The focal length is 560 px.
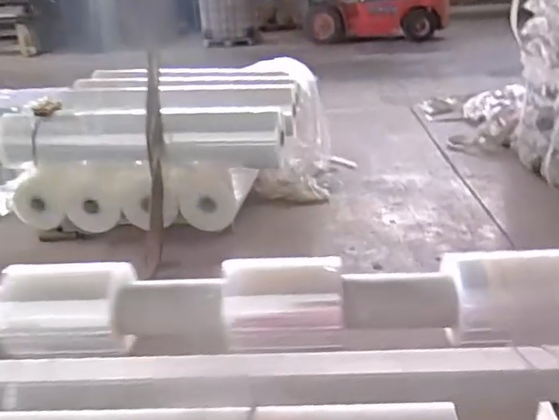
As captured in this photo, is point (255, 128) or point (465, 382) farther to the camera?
point (255, 128)

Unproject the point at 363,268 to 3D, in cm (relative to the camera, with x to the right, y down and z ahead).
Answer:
(39.5, 27.6, 264.0)

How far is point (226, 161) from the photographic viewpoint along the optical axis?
2.61m

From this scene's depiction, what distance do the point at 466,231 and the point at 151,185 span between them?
1529 millimetres

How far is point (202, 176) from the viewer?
2.63 meters

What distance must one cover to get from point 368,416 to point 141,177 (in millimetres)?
1935

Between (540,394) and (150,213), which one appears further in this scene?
(150,213)

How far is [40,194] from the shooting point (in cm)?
272.3

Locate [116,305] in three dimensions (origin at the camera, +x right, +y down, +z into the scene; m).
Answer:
(-0.119, 0.069, 0.407)

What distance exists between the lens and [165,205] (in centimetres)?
260.9

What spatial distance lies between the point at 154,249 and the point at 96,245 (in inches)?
14.82

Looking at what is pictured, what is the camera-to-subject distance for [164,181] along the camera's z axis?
259.9 centimetres

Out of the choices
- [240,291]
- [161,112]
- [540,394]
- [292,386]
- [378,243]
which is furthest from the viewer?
[378,243]

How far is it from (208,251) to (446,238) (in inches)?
46.83

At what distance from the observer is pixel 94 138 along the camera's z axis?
2.61 meters

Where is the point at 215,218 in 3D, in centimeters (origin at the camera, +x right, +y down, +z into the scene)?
(-30.2, 3.9, 264.7)

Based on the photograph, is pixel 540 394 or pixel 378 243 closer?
pixel 540 394

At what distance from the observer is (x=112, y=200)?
2705mm

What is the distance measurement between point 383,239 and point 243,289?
248.8 centimetres

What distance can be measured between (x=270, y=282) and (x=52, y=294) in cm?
15.7

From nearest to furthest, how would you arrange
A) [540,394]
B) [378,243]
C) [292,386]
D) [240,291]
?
1. [240,291]
2. [292,386]
3. [540,394]
4. [378,243]

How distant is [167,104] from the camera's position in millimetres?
2789

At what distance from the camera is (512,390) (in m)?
1.32
